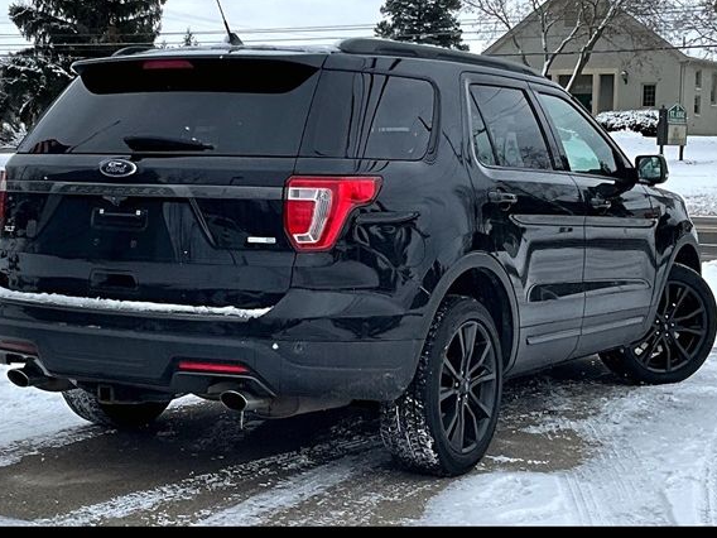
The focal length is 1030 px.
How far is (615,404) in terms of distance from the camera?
6.29 metres

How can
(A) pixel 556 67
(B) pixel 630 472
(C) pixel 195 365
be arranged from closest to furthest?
(C) pixel 195 365 < (B) pixel 630 472 < (A) pixel 556 67

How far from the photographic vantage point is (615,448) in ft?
17.4

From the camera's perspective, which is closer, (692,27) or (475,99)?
(475,99)

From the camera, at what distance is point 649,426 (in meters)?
5.79

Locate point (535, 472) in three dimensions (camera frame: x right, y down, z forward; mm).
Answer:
(826, 949, 4826)

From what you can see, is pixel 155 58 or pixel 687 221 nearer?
pixel 155 58

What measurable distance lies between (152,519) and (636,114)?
155 feet

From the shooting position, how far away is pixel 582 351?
5.90 m

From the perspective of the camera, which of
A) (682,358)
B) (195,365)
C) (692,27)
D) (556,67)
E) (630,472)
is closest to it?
(195,365)

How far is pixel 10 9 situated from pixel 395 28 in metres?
19.0

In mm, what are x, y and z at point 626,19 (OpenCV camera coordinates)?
(11041, -10263, 42472)

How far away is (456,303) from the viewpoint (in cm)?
467

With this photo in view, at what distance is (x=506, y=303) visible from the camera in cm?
511

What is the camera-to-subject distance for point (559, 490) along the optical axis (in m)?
4.54

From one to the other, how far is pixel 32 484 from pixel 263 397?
120cm

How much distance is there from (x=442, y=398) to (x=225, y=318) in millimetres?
1133

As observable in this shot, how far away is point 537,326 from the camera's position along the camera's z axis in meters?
5.32

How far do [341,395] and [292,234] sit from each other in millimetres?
713

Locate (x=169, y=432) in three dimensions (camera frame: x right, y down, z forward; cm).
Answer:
(-101, 88, 554)

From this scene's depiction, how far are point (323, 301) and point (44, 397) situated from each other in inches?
105

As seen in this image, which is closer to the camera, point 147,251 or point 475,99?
point 147,251

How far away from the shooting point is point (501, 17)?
42339 millimetres
